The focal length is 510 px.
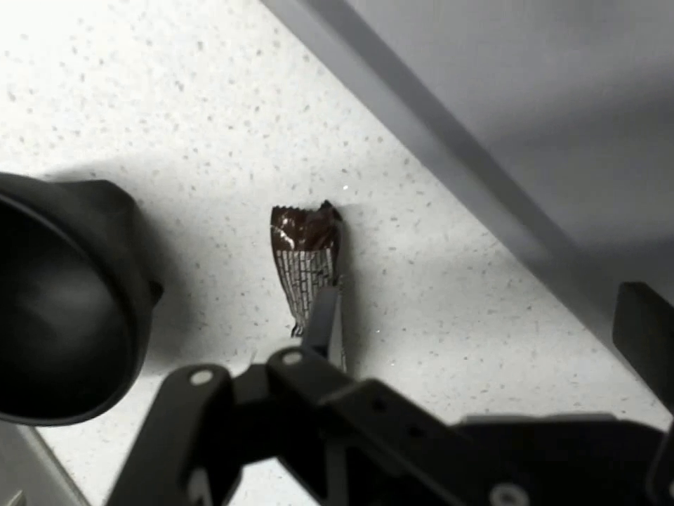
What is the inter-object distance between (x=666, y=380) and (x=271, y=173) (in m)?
0.177

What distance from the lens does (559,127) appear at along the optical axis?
8.05 inches

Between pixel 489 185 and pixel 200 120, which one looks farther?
pixel 200 120

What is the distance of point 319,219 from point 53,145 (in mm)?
133

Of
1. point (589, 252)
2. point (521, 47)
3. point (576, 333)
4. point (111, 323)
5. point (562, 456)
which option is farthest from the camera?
point (111, 323)

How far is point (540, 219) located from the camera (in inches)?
8.75

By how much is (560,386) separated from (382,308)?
0.349 feet

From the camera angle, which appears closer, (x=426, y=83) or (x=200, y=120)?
(x=426, y=83)

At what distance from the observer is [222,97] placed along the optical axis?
228 mm

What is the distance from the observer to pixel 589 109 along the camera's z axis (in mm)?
199

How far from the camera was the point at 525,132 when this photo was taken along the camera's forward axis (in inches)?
8.19

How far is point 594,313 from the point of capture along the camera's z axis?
0.227 m

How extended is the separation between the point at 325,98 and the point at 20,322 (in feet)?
0.634

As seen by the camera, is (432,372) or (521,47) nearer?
(521,47)

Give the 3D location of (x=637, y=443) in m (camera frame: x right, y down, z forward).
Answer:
(0.051, 0.033, 0.084)

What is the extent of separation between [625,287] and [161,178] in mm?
205

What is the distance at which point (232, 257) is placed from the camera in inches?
10.48

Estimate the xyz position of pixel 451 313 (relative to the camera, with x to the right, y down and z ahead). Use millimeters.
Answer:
(59, 31, 259)

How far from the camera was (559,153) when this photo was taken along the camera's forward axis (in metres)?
0.209

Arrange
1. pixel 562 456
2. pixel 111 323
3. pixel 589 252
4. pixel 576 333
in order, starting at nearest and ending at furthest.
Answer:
pixel 562 456
pixel 589 252
pixel 576 333
pixel 111 323

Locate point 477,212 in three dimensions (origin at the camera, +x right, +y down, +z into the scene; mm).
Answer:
(60, -17, 212)

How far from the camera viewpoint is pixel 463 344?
0.266 meters

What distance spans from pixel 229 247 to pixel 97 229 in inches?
2.59
